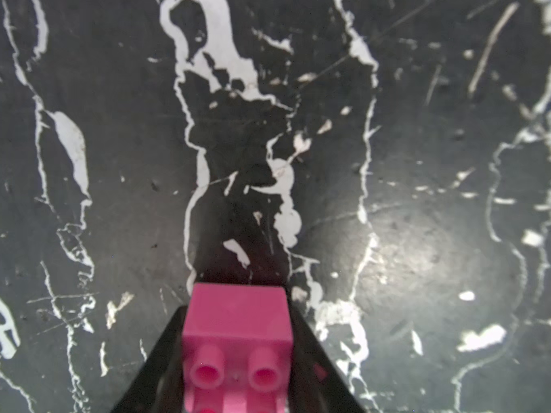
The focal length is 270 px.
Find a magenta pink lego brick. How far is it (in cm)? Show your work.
Position in the image: (237, 334)
Edges: (183, 349), (291, 349)
Span in the image = 291 − 183 = 108 px
Actual span ≈ 3.1 cm
Depth = focal length × actual span ÷ span in the image = 270 × 3.1 ÷ 108 = 7.8 cm
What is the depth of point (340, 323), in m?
0.096
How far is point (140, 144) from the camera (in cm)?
8.7
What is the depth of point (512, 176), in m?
0.076
